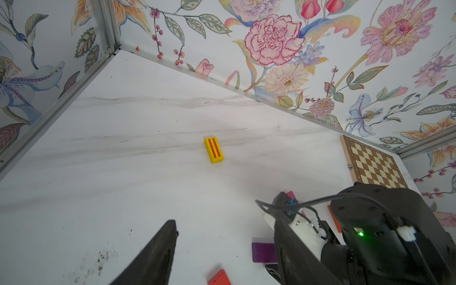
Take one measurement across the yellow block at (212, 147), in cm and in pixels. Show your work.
Actual size ≈ 5.9 cm
Opposite edges: (209, 137), (218, 162)
Size in pixels = √((218 - 209)² + (162 - 137)²) = 27 px
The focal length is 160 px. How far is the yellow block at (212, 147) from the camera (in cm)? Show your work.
Depth = focal length × actual size / size in pixels = 160 × 5.9 / 27 = 35.0 cm
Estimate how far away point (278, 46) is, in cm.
45.9
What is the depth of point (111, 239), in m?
0.24
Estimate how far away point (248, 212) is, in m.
0.34
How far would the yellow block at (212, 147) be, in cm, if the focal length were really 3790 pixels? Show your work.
Depth = focal length × actual size / size in pixels = 3790 × 5.9 / 27 = 828.2 cm
